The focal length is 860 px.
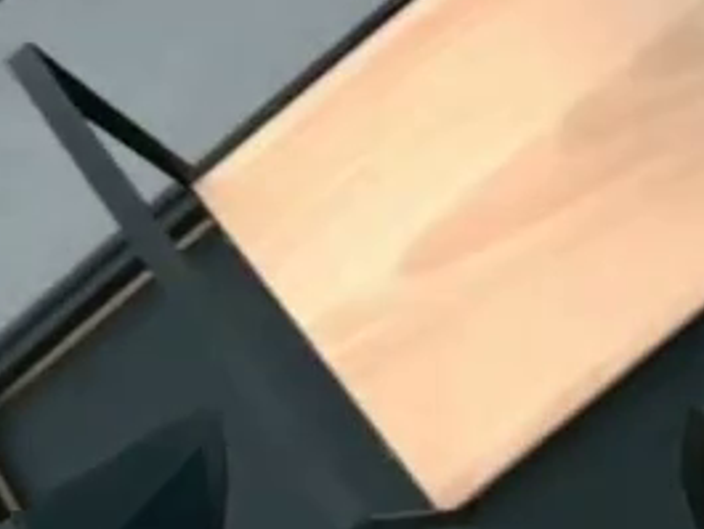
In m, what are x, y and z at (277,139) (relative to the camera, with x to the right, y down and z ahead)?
(-0.035, -0.059, 0.414)

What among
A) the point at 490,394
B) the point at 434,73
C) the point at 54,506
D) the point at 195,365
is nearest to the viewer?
the point at 54,506

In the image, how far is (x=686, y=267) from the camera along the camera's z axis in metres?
0.35

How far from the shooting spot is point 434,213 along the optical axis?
0.38m

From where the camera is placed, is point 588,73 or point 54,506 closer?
point 54,506

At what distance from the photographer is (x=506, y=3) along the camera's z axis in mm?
402

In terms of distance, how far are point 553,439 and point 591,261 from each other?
0.09 metres

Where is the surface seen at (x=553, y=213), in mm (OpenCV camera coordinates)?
(88, -22, 371)

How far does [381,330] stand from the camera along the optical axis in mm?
376

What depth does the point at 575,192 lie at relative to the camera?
1.218 feet

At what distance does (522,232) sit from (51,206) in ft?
4.24

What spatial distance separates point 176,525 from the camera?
3.32 inches

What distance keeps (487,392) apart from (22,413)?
0.26 meters

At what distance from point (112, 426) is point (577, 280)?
0.25 meters

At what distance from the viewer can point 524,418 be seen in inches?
13.80

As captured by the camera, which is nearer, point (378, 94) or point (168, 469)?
point (168, 469)

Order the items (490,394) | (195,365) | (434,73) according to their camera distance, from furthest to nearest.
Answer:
(195,365) > (434,73) > (490,394)

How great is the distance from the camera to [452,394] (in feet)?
1.18

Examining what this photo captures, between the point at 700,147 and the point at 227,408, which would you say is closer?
the point at 700,147

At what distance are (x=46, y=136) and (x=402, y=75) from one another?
4.221 ft

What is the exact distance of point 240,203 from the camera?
16.15 inches

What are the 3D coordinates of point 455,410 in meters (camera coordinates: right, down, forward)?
(0.044, 0.062, 0.359)

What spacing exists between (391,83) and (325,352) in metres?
0.13
